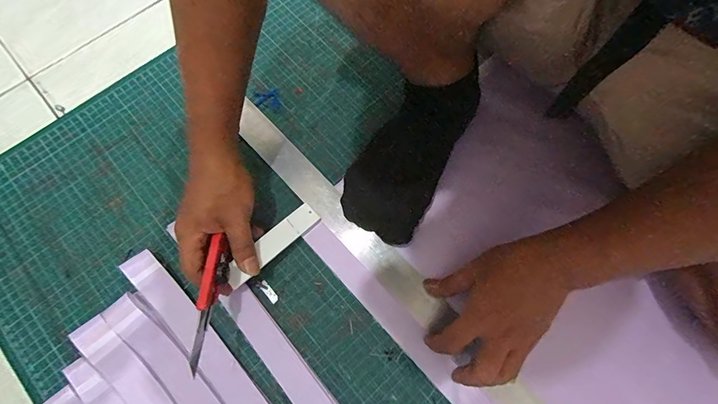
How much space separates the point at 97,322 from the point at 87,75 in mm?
329

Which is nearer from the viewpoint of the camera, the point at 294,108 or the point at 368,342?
the point at 368,342

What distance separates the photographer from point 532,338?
0.319 m

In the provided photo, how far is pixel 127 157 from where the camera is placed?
430 mm

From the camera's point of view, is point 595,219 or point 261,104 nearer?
point 595,219

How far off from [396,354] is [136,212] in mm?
333

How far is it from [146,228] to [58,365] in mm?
156

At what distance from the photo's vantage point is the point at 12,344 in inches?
14.36

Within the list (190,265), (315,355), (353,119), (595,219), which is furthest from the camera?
(353,119)

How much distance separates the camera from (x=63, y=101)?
458mm

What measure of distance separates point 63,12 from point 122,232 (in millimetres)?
329

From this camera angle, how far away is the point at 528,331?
31.3 cm

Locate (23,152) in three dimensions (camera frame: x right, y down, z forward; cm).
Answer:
(-39.8, -5.8, 42.5)

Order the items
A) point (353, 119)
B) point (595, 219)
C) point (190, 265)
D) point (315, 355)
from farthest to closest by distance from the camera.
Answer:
point (353, 119), point (315, 355), point (190, 265), point (595, 219)

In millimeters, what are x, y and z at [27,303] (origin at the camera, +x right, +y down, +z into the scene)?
(-349, 107, 377)

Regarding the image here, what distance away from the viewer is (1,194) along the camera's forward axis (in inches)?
16.07

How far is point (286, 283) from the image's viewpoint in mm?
394

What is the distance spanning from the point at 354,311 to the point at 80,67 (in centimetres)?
47.9

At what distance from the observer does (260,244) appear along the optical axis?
377 millimetres

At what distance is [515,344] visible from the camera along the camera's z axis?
1.025 ft

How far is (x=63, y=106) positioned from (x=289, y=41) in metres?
0.298

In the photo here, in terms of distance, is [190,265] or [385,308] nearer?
[190,265]

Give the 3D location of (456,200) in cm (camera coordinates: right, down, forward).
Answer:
(10.8, -0.2, 39.6)
